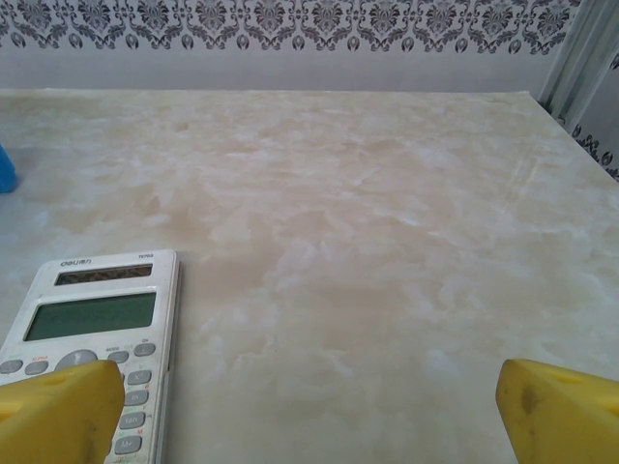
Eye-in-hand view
**Question:** The spot at column 526, row 355 is how far from the camera, in cm?
**Answer:** 19.5 centimetres

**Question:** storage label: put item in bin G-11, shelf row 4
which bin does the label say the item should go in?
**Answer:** it should go in bin G-11.

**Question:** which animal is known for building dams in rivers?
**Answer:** beavers are known for building dams out of branches and mud.

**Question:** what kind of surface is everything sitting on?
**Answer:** a beige marbled tabletop

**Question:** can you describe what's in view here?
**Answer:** a white calculator with a dark display lies at the lower left of a marbled beige surface, which is mostly empty. two yellow gripper fingers poke in from the bottom corners, and a bit of something blue shows at the left edge. behind it all is a pale wall with a dark ornate pattern.

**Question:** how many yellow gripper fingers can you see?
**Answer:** two

**Question:** Estimate the camera's range to the white calculator at column 98, row 343. (in cm)
**Answer:** 17.9 centimetres

